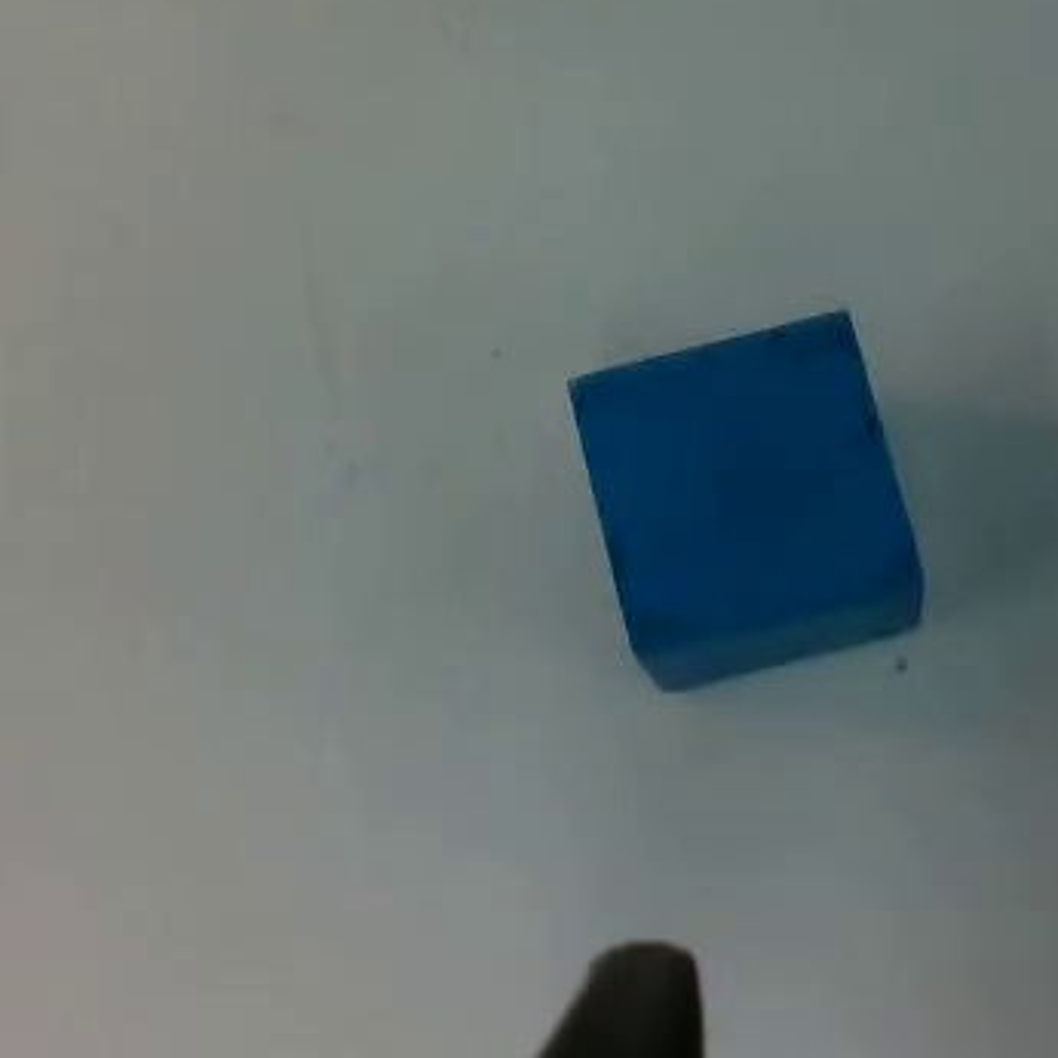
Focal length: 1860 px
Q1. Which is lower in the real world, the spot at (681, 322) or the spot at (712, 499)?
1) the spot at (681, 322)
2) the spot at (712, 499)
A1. 1)

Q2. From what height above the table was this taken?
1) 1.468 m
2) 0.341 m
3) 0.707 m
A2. 2)

